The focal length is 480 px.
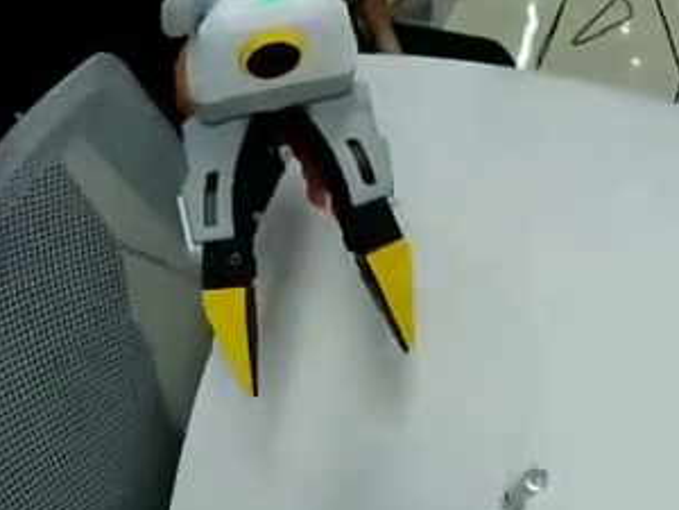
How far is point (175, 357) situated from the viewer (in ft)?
1.072

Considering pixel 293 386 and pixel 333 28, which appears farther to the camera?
pixel 293 386

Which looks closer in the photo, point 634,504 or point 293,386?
point 634,504

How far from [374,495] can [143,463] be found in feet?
0.528

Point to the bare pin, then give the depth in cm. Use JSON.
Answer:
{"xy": [528, 488], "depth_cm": 16.9}

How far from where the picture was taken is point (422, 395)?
26.0 cm

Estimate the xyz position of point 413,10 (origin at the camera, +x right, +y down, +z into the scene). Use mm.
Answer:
(233, -1054, 1859)

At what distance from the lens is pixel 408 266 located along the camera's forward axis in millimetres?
217

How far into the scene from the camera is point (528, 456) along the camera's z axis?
226 mm

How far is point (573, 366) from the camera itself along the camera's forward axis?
252 mm

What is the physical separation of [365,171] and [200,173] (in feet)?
0.258

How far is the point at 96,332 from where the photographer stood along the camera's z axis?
27.2 centimetres

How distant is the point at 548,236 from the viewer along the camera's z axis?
1.023 ft

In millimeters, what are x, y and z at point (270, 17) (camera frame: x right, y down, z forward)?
(-33, -93, 171)

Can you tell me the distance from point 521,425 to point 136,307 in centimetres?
25.4

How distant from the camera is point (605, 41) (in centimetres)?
177.0

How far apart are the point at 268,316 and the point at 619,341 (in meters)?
0.226

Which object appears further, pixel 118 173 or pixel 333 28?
pixel 118 173
